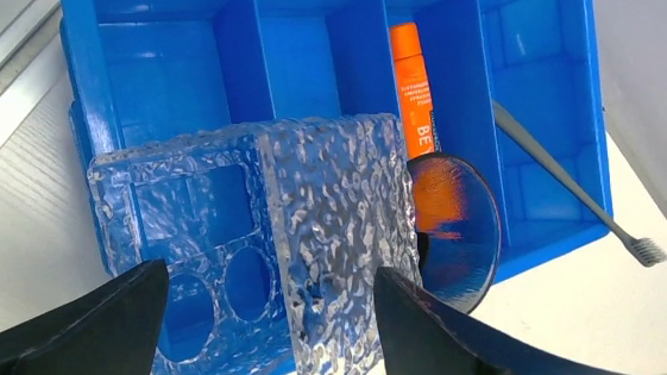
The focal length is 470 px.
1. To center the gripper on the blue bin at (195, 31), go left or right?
left
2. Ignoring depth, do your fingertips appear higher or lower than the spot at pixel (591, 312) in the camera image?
higher
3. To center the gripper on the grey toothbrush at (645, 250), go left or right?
right
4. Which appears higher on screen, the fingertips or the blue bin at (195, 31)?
the blue bin at (195, 31)
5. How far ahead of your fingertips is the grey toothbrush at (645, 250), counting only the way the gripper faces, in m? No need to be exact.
about 0.11 m
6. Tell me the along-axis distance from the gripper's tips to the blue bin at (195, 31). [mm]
about 175 mm
